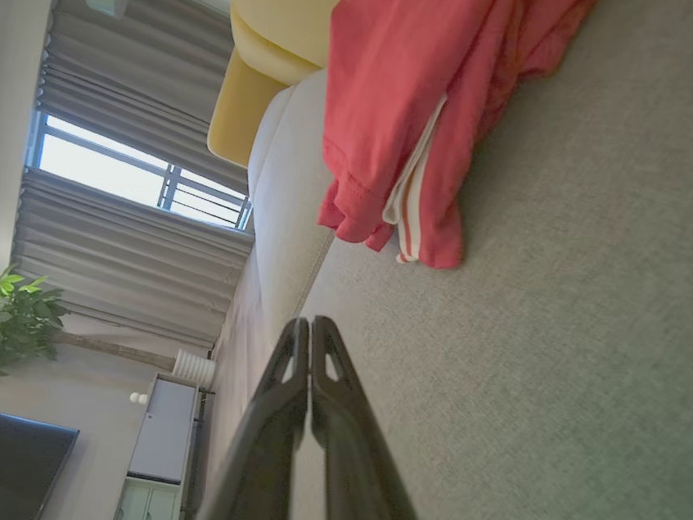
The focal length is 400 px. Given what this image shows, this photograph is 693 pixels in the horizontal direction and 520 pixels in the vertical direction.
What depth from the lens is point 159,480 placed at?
2.170 meters

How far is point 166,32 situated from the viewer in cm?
312.7

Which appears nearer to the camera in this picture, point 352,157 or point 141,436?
point 352,157

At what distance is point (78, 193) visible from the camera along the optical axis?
3.369m

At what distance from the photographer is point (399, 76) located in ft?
0.690

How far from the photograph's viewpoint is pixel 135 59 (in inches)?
123.44

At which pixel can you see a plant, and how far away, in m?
(15, 318), 2.695 m

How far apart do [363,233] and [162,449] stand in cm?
272.6

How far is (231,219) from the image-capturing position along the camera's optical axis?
3.828 meters

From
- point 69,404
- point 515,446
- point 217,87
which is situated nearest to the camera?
point 515,446

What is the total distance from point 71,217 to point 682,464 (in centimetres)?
419.8

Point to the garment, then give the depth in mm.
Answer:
(412, 110), 200 mm

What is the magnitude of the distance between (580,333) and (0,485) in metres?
2.993

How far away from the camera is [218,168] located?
3.551m

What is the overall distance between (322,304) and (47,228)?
4037 mm

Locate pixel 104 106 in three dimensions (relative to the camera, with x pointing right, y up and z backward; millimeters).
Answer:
(-1969, 1251, -3197)

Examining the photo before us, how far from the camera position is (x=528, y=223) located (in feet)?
0.616

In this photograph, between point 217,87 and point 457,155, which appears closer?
point 457,155

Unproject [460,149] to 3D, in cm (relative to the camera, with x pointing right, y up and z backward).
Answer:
(5.2, 5.1, -20.0)
